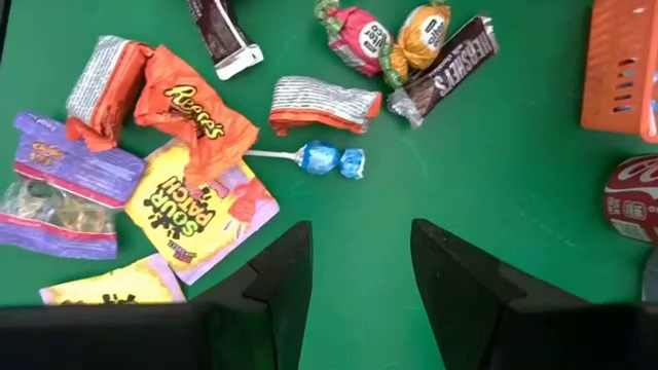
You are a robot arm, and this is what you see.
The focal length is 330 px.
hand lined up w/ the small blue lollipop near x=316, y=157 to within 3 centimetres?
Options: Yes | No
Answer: Yes
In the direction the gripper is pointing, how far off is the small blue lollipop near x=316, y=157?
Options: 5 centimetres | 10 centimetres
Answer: 10 centimetres
